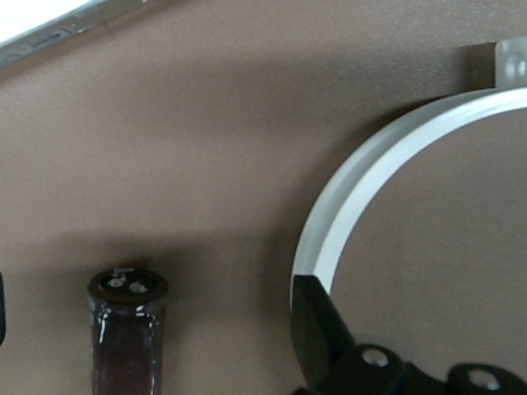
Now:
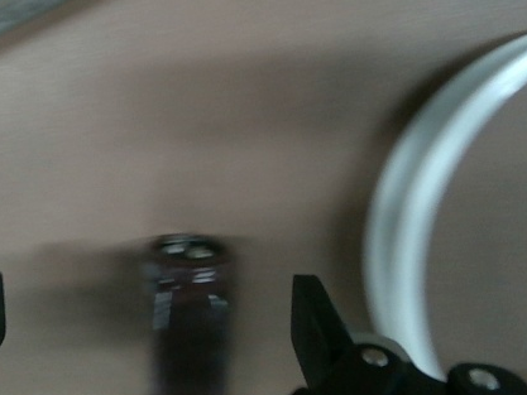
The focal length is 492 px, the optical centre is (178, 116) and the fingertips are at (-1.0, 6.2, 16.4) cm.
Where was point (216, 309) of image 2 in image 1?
[148, 340]
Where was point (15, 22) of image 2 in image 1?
out of view
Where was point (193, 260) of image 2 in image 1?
[129, 296]
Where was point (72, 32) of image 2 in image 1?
[32, 83]
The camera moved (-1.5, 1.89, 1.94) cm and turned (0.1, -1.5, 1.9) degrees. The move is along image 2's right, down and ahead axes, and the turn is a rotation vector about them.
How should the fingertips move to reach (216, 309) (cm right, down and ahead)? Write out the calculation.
Same point in image 1: (148, 340)
Lens distortion: small
Corrected for the turn = (148, 340) rotated by (-0.1, 1.5, -1.9) degrees = (168, 341)
Shift in x = 168 - 216 = -48 px
Pixels from centre = 168 - 178 = -10 px
Depth = (focal length * move right - pixels from centre * move ahead) / shift = (492 * (-1.5) - (-10) * 1.94) / (-48) = (-738 - (-19.4)) / (-48) = -718.6 / (-48) = 15.0 cm
Right of the camera = (x - centre x) * depth / focal length = (216 - 178) * 15.0 / 492 = 1.2 cm
Down from the camera = (y - centre y) * depth / focal length = (309 - 116) * 15.0 / 492 = 5.9 cm
From the fingertips = (right, down, depth) - fingertips = (1.2, 5.9, 15.0) - (-1.0, 6.2, 16.4) = (2.2, -0.3, -1.4) cm
Between the fingers? maybe
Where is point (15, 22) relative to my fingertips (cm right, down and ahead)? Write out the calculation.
Same point in image 1: out of view, so can't triangulate
Depth by eye ≈ 16.3 cm
Right of the camera = (x - centre x) * depth / focal length = (15 - 178) * 16.3 / 492 = -5.4 cm
Down from the camera = (y - centre y) * depth / focal length = (22 - 116) * 16.3 / 492 = -3.1 cm
From the fingertips = (right, down, depth) - fingertips = (-5.4, -3.1, 16.3) - (-1.0, 6.2, 16.4) = (-4.4, -9.3, -0.1) cm
Between the fingers? no
